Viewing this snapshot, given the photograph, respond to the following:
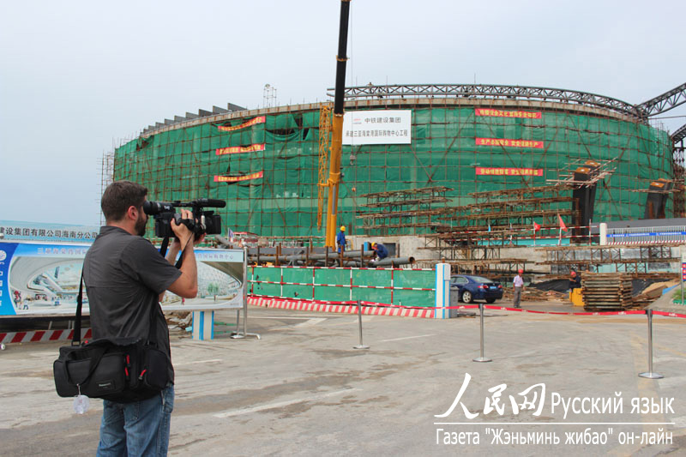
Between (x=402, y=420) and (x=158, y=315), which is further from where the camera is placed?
(x=402, y=420)

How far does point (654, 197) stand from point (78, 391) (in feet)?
191

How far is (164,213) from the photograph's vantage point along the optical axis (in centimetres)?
343

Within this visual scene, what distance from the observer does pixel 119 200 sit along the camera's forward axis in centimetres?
316

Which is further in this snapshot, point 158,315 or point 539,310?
point 539,310

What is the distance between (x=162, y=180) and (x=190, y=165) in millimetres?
4624

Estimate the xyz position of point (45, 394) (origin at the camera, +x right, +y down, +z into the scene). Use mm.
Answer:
(-3893, 2173, 7250)

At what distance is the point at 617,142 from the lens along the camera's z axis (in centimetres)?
5222

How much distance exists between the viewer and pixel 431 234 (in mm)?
42469

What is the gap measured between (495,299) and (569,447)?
23.8 m

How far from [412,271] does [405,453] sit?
15455 millimetres

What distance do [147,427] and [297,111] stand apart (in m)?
50.7

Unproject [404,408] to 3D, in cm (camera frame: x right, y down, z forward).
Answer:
(71, 209, 643)

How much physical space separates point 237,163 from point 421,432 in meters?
50.7

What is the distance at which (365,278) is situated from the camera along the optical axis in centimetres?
2159

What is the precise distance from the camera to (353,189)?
49.8 metres

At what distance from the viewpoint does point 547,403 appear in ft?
21.7

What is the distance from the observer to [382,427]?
563 centimetres

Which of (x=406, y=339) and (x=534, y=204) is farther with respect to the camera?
(x=534, y=204)

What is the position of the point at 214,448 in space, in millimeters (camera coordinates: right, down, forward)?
(-1152, 1981, 4988)

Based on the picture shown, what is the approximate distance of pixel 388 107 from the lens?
50.1m

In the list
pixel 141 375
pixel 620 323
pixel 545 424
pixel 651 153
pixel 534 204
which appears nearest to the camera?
pixel 141 375

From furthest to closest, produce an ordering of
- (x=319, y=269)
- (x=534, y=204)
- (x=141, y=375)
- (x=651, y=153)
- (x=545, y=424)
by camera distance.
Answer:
(x=651, y=153)
(x=534, y=204)
(x=319, y=269)
(x=545, y=424)
(x=141, y=375)
